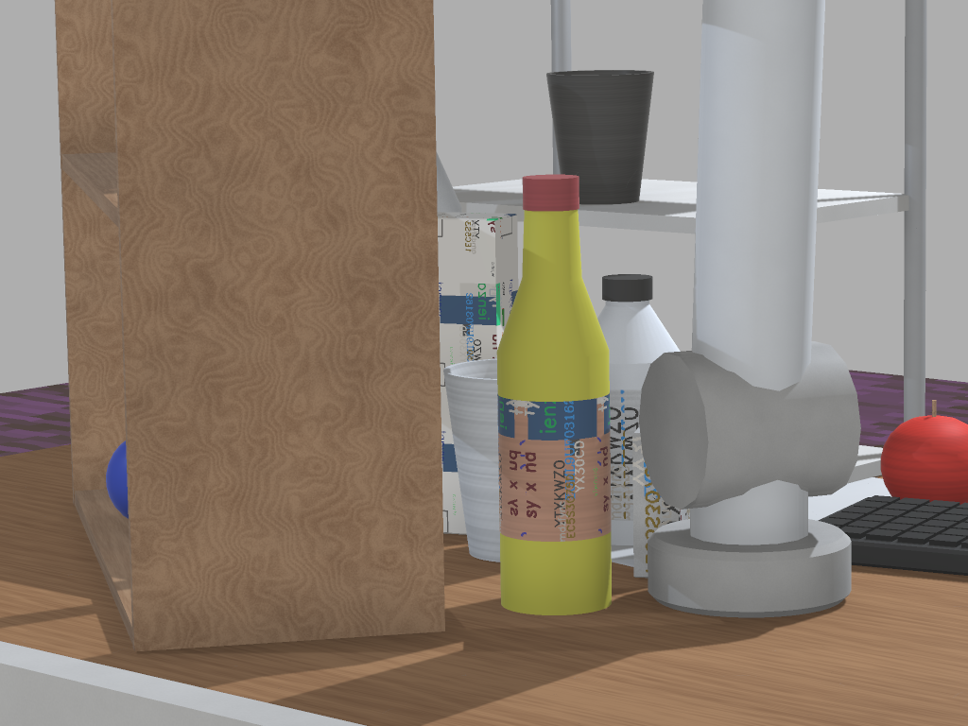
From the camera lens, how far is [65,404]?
7033 millimetres

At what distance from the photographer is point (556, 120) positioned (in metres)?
1.95

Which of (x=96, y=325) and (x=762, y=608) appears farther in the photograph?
(x=96, y=325)

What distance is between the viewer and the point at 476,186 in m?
2.10

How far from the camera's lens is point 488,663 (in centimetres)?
149.9

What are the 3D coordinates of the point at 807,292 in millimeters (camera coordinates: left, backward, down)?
(-171, -1587, -37)

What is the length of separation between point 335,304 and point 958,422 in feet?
1.59

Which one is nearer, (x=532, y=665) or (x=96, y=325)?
(x=532, y=665)

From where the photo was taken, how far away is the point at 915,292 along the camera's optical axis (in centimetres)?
198.6

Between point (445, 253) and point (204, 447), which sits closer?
point (204, 447)

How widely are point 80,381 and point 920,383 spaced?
55.2 centimetres

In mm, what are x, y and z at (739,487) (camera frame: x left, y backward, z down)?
(-135, -1587, 66)

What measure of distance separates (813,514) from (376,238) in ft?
1.46

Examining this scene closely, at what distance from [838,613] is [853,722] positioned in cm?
21.9

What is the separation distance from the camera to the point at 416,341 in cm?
153.8

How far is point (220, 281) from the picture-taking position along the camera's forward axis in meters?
1.51

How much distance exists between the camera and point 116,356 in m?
1.92
